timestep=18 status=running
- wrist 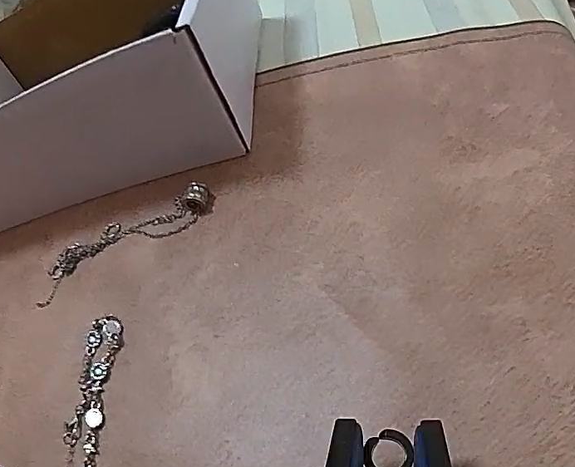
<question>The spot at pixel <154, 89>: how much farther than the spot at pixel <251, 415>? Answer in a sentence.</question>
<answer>It's 3.3 centimeters farther away.</answer>
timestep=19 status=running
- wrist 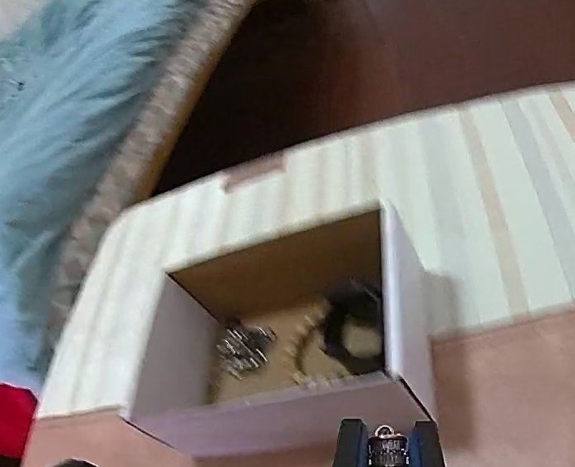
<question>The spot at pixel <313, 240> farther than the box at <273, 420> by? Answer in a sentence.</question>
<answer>The spot at pixel <313, 240> is 6.3 centimeters farther back.</answer>
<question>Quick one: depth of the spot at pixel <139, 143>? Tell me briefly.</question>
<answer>83.5 centimeters.</answer>
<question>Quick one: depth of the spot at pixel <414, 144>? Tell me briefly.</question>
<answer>44.7 centimeters or so.</answer>
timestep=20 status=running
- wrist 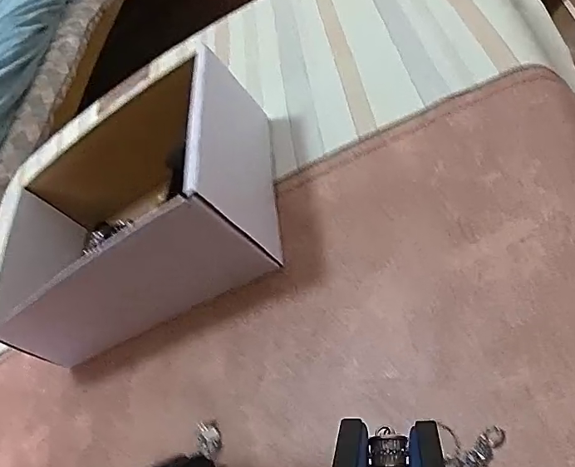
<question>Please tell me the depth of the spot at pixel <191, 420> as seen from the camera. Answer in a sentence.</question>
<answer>Its depth is about 24.3 centimeters.</answer>
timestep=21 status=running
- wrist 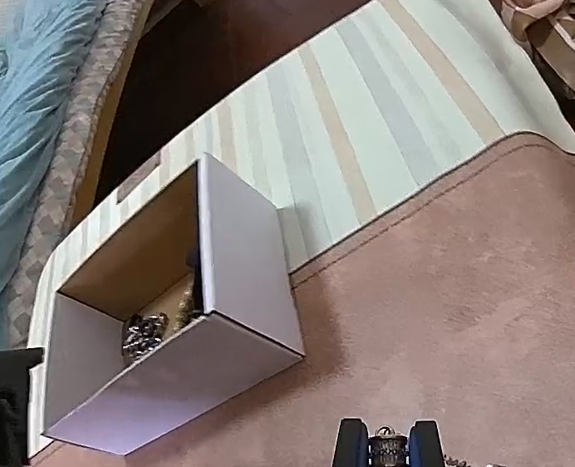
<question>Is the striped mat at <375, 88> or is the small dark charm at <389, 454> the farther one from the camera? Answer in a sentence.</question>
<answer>The striped mat sits farther back.</answer>
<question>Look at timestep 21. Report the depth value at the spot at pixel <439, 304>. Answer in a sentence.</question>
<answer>The camera is 23.7 centimeters from the spot at pixel <439, 304>.</answer>
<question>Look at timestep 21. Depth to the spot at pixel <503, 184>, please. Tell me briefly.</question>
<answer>Close to 24.7 centimeters.</answer>
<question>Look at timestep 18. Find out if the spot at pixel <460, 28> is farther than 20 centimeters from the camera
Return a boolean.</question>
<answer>true</answer>
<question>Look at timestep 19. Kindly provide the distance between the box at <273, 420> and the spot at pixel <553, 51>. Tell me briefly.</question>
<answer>Around 131.6 centimeters, point to point.</answer>
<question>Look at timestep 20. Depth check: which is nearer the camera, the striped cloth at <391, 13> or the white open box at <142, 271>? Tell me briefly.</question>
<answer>The white open box, by the look of it.</answer>
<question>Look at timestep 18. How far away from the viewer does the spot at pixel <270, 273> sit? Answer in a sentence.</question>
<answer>The depth is 18.6 centimeters.</answer>
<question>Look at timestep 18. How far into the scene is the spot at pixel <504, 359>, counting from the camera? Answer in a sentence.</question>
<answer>It's about 14.3 centimeters away.</answer>
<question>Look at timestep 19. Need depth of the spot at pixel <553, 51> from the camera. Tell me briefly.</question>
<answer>About 119.6 centimeters.</answer>
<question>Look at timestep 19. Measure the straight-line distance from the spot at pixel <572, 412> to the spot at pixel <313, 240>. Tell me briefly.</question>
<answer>~19.2 centimeters</answer>
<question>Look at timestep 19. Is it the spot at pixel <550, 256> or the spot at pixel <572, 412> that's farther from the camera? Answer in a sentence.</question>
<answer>The spot at pixel <550, 256>, it's more distant.</answer>
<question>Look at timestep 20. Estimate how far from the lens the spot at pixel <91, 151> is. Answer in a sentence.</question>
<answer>The depth is 33.2 centimeters.</answer>
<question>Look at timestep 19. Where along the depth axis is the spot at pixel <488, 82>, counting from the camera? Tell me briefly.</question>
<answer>Depth: 121.7 centimeters.</answer>
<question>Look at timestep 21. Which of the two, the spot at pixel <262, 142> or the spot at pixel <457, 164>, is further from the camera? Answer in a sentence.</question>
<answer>The spot at pixel <262, 142> is further.</answer>
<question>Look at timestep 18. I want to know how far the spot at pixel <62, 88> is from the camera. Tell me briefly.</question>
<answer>18.5 centimeters.</answer>
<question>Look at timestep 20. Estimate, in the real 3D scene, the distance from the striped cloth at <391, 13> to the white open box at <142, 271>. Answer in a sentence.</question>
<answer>That's roughly 23.3 centimeters.</answer>
